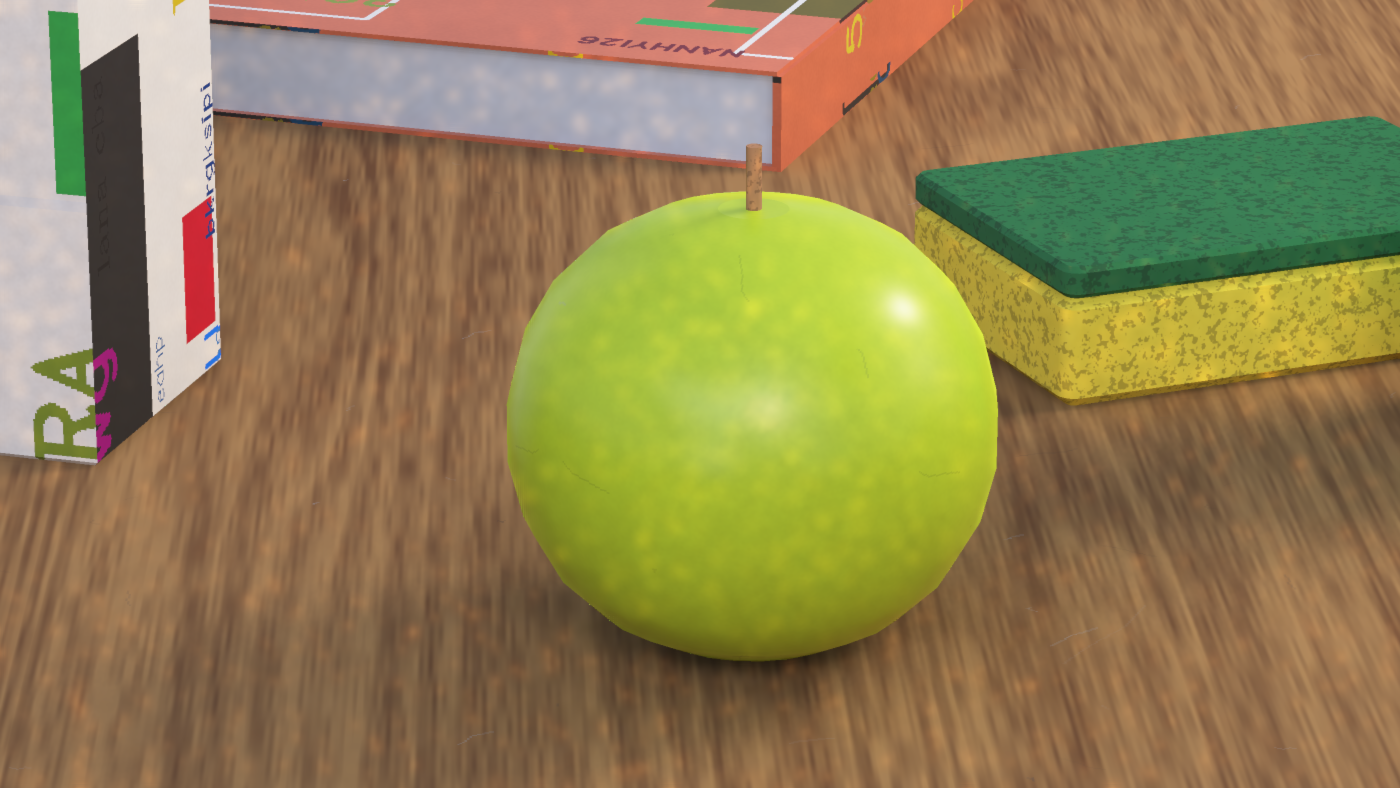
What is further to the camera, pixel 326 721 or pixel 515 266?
pixel 515 266

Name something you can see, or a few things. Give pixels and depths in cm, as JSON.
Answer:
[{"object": "sponge", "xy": [1178, 257], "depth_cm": 86.4}]

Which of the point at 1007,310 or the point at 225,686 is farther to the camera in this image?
the point at 1007,310

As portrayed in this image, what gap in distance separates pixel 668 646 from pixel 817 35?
306 millimetres

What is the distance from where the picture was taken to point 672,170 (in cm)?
100.7

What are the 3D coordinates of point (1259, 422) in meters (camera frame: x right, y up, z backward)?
(0.101, -0.005, -0.859)

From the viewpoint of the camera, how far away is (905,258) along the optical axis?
0.737m

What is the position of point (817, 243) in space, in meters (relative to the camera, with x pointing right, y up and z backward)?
(0.018, 0.023, -0.729)

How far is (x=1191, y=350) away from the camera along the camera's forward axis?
0.871 m

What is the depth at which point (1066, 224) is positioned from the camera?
2.891 ft

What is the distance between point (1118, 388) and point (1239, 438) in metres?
0.028

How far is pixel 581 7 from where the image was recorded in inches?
41.25

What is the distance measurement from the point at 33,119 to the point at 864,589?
0.601 ft

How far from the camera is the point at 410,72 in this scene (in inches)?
40.49

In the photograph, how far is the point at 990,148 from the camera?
1.022 m

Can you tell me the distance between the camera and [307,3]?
41.36 inches

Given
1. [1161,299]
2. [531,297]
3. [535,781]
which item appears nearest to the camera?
[535,781]

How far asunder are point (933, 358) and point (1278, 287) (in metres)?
0.164
